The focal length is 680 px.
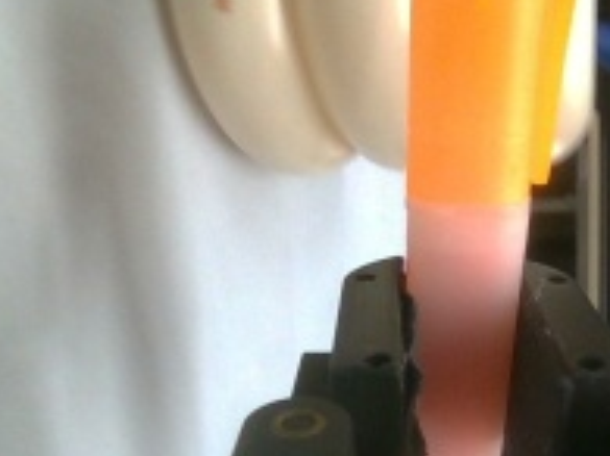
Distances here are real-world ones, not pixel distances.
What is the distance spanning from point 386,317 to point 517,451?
2.5 centimetres

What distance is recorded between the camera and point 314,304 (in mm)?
256

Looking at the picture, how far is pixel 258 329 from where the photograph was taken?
21.3 centimetres

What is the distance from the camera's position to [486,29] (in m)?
0.077

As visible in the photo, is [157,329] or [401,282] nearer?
[401,282]

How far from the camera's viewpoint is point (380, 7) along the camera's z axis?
14.6 centimetres

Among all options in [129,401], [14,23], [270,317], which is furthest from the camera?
[270,317]

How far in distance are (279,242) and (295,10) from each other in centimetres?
9.2

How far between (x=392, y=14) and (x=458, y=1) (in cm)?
7.3

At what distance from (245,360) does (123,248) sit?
64 mm

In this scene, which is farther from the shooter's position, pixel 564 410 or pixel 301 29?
pixel 301 29

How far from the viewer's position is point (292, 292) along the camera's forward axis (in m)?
0.238

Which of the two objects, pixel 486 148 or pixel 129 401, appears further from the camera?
pixel 129 401

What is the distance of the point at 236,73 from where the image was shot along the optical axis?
0.541ft

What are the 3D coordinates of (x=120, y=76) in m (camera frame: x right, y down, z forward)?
(-0.039, -0.033, 0.157)

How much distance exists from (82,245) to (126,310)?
0.020 meters

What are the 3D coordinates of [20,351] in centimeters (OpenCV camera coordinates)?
(-5.1, 2.3, 12.8)

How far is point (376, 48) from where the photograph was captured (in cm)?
15.0

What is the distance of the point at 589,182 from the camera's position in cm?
115.6

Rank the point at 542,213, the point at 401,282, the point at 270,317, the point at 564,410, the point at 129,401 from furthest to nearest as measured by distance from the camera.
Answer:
the point at 542,213 > the point at 270,317 > the point at 129,401 > the point at 401,282 > the point at 564,410

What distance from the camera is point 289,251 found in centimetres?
23.7

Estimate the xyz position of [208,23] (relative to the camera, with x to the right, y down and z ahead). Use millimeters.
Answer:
(-21, -46, 161)

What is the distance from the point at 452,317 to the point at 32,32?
96 mm
